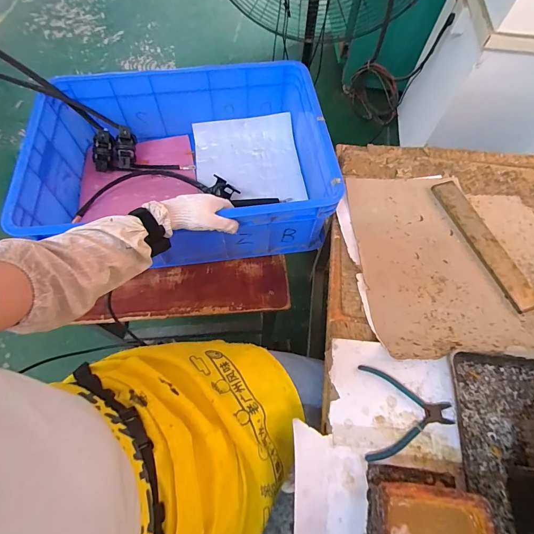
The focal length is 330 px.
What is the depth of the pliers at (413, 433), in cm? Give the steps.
Edge pixels: (369, 366), (369, 463)
Real size across the line of sight ≈ 14.9 cm
Size in pixels = 463 - 366 = 97 px
Depth = focal length * real size / size in pixels = 330 * 14.9 / 97 = 50.7 cm
